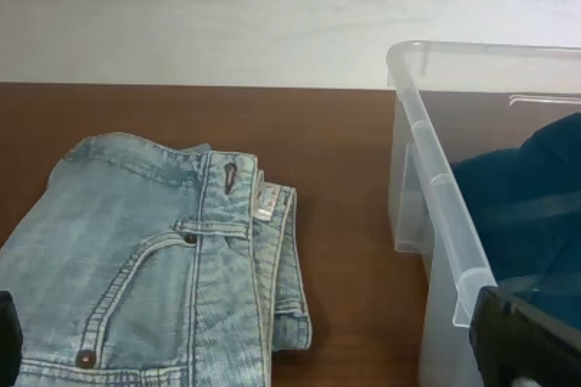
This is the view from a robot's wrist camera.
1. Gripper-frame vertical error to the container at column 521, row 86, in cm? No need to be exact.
The TCP, moving up or down in the end effector's frame to center on the container at column 521, row 86, needs to go 4 cm down.
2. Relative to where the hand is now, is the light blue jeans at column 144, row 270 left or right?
Left, that's it.
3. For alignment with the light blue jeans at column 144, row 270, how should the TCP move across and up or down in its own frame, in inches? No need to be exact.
Shift 3 in to the left and 5 in down.
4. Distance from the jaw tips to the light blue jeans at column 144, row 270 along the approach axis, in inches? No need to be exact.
I'd say 6 in.
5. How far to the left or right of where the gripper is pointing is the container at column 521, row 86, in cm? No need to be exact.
Probably 21 cm to the right.
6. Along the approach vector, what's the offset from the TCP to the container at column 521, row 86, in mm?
269 mm in the pointing direction.
